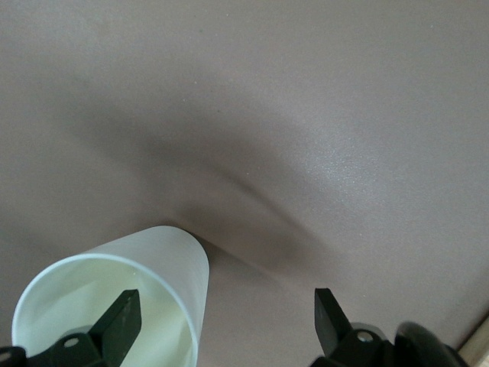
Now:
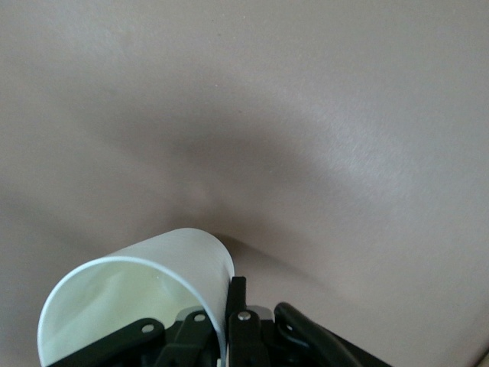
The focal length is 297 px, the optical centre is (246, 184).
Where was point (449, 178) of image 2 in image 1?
[422, 188]
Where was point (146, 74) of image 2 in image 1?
[122, 66]
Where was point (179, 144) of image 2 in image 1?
[154, 141]
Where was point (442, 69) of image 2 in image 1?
[418, 80]
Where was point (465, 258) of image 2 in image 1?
[434, 267]
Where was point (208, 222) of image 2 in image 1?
[181, 223]
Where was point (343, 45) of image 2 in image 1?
[325, 50]
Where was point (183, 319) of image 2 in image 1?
on the gripper
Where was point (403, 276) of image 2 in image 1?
[375, 283]
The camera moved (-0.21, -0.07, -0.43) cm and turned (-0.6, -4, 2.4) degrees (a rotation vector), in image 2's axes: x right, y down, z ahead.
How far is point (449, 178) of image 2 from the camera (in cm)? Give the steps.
Match in image 1: (422, 188)
Lens distortion: small
With the camera's turn undone = (422, 188) rotated by (0.6, 4, -2.4) degrees = (451, 177)
Disparity in x = 451 - 449 = 2 px, too small to triangulate
Estimated depth ≈ 17.6 cm
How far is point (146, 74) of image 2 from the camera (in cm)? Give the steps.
Match in image 1: (122, 66)
Lens distortion: small
With the camera's turn undone = (122, 66) rotated by (0.6, 4, -2.4) degrees = (141, 70)
Disparity in x = 141 - 146 = -5 px, too small to triangulate
Estimated depth ≈ 19.0 cm
